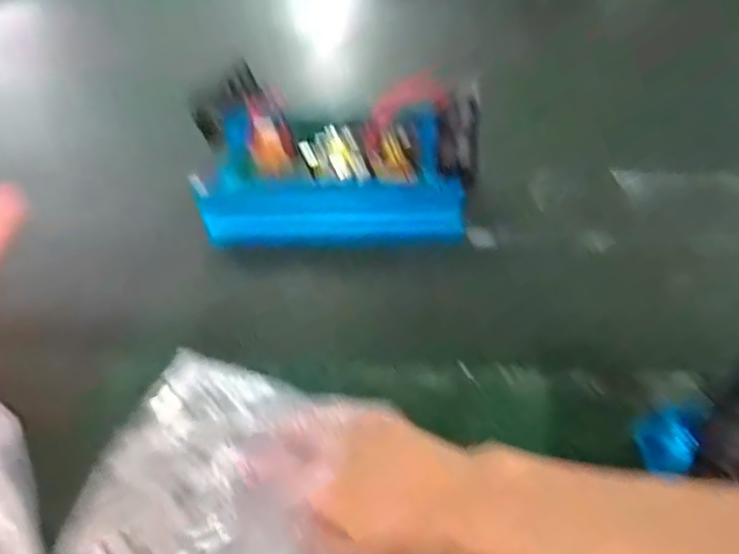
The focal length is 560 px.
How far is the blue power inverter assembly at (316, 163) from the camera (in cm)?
60.7
